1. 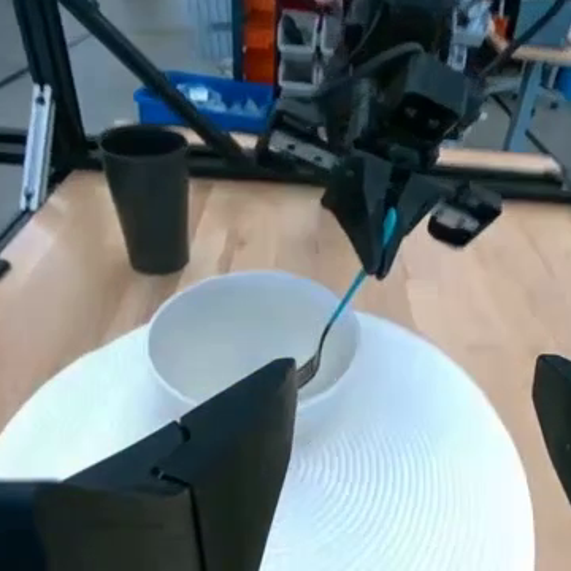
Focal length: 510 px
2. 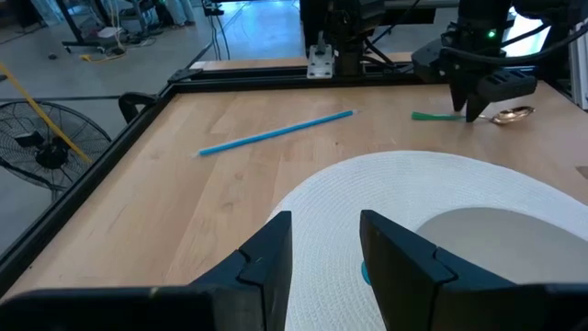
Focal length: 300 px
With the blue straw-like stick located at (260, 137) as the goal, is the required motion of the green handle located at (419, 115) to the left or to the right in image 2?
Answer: Left
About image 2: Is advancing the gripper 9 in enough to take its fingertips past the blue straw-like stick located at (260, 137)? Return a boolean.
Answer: False
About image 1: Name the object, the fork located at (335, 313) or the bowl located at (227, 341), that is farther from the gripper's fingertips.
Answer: The bowl
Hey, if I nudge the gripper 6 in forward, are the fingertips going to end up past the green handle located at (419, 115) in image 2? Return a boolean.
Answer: False
